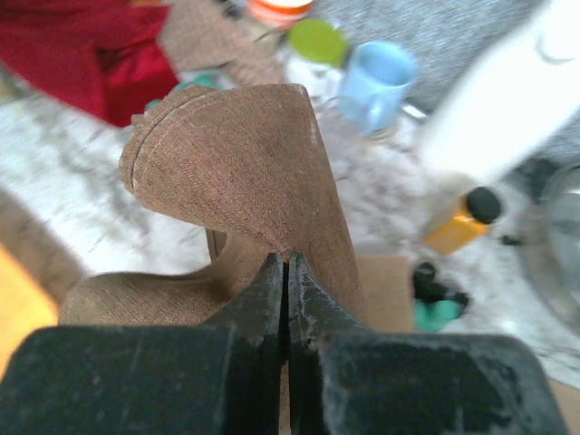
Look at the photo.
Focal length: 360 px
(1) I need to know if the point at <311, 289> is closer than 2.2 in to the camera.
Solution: nope
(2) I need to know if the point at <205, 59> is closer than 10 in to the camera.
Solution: nope
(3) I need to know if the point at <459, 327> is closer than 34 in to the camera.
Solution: yep
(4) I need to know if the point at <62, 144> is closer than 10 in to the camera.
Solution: nope
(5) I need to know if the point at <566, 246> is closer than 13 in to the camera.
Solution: nope
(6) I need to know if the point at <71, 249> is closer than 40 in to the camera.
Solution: yep
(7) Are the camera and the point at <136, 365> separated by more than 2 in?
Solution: nope
